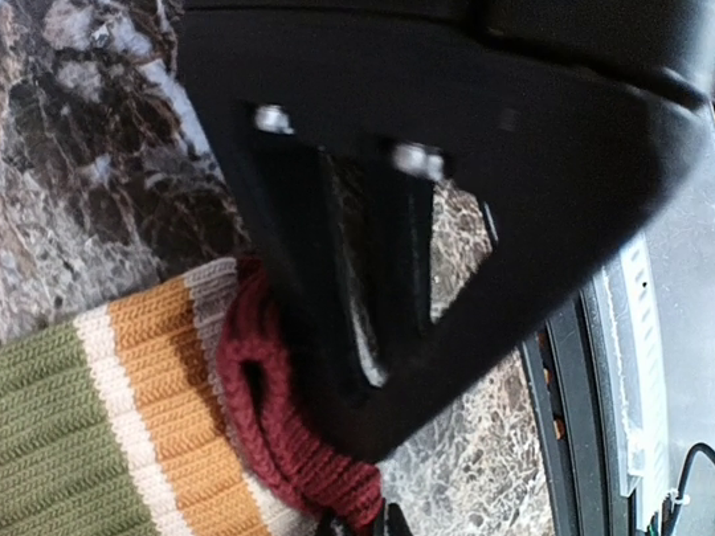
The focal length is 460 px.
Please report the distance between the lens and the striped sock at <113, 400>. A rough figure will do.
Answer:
Roughly 0.07 metres from the viewpoint.
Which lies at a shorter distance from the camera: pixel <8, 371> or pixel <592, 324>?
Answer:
Should be pixel <8, 371>.
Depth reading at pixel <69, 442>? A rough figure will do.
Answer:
Estimated at 0.06 metres.
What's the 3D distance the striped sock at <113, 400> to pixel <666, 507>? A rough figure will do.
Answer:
I get 0.35 metres.
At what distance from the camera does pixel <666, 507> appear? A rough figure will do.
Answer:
The camera is 0.24 metres from pixel <666, 507>.
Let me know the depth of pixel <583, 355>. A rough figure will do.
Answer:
About 0.17 metres from the camera.
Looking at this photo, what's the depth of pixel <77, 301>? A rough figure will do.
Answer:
About 0.07 metres from the camera.
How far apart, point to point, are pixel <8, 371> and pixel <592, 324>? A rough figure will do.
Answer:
It comes to 0.19 metres.
